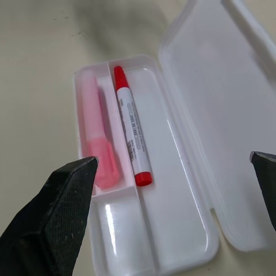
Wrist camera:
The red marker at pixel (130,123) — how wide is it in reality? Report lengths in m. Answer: 0.015 m
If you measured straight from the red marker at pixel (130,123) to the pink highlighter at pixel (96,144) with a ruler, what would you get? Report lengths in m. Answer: 0.036 m
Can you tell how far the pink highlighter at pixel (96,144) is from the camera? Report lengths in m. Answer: 0.193 m
